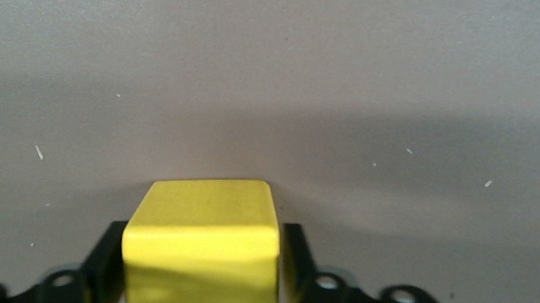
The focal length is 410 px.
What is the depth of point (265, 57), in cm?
16.7
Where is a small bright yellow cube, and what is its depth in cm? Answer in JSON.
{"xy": [202, 239], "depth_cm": 12.7}
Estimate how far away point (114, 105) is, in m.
0.171
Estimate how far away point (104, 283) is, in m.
0.125
